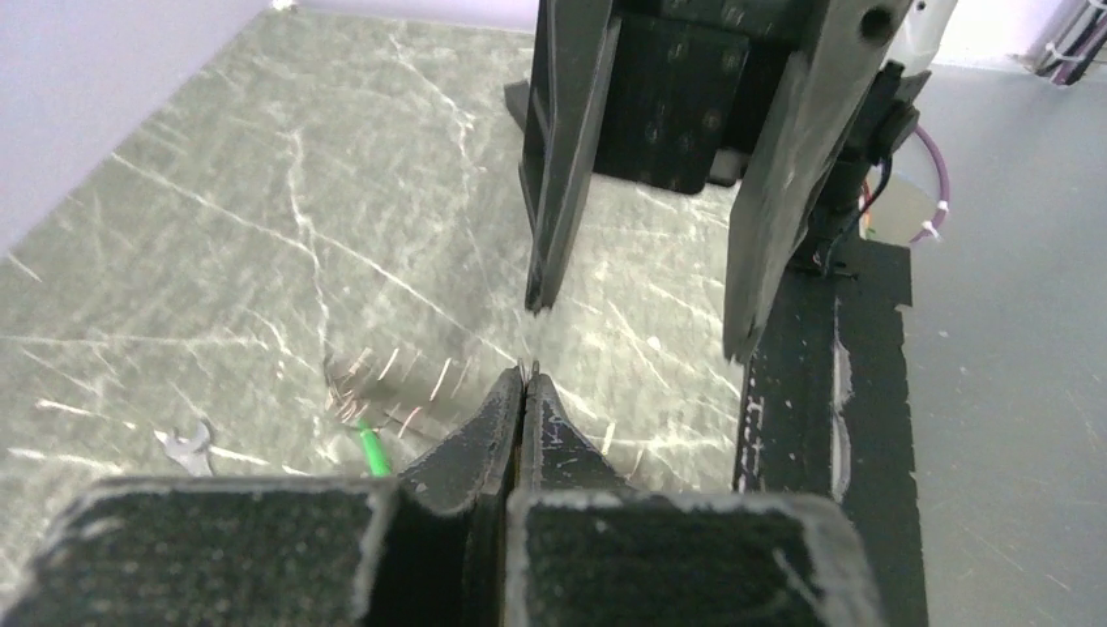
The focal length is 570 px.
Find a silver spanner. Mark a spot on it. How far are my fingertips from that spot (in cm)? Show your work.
Where the fingertips would meet: pixel (528, 383), depth ≈ 14.9 cm
Silver spanner: pixel (186, 451), depth ≈ 42.1 cm
Forward = object depth − fingertip depth = 42.1 − 14.9 = 27.2 cm
Right of the fingertips ≈ -27.0 cm
Down from the fingertips ≈ 8.4 cm
Distance = √(forward² + right² + down²) = √(27.2² + (-27.0)² + 8.4²) = 39.2 cm
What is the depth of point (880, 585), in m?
0.347
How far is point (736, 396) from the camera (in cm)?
42.9
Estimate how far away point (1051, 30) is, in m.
0.619
